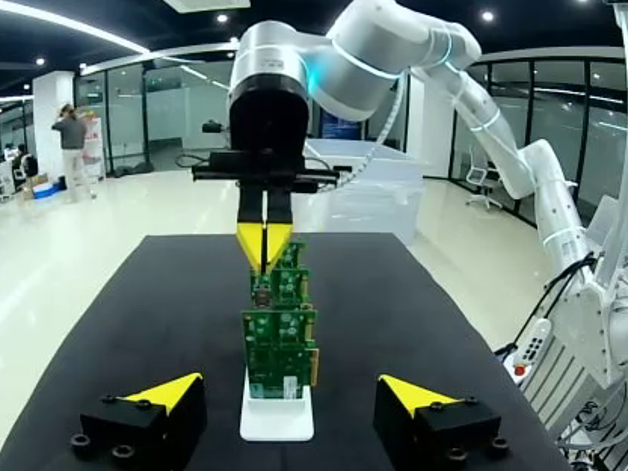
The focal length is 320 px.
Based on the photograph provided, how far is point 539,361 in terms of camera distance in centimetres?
59.7

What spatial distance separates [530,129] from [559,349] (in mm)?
4526

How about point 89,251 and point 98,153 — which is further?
point 98,153

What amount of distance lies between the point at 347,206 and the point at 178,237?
190.7 centimetres

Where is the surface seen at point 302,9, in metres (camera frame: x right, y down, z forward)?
(-0.114, -3.147, 3.601)

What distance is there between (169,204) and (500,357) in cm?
389.2

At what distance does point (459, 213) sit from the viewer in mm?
4155

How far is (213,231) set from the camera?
2977mm

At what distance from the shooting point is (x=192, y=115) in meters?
5.170

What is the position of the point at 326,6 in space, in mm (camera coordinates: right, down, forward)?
(211, -3111, 3492)

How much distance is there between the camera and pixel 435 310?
542 mm

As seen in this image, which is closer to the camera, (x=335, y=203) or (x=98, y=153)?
(x=335, y=203)

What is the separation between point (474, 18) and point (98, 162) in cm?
651.0

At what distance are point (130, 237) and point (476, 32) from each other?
508.2cm

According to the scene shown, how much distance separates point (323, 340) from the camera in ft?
1.495

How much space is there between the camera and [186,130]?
5.231m

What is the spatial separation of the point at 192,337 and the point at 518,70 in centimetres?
537.8

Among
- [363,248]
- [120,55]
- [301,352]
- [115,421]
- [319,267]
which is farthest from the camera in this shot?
[120,55]

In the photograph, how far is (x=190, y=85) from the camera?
5.016 m

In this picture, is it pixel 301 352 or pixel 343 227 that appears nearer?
pixel 301 352

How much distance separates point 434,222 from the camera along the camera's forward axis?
3697mm

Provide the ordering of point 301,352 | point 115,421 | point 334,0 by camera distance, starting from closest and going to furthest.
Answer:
1. point 115,421
2. point 301,352
3. point 334,0

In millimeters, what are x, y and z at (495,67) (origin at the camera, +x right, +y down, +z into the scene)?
(3027, -2853, 4115)
